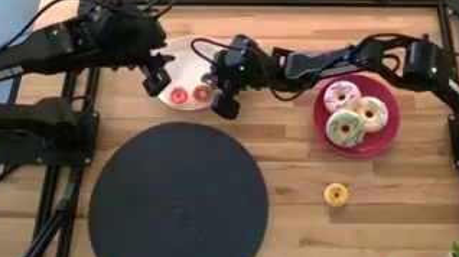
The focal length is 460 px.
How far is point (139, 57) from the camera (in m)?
0.861
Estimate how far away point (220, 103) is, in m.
0.989
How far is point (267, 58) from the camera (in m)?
0.917
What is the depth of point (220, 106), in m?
0.987
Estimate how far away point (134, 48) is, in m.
0.838
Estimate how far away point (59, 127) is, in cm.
90.6
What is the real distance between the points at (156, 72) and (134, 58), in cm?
4.8
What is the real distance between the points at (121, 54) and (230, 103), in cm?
27.5
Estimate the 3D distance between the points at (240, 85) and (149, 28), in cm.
25.6
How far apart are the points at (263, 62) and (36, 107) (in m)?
0.450
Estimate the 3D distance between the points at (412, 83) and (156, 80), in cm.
45.6
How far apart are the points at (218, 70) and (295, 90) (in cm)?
16.8
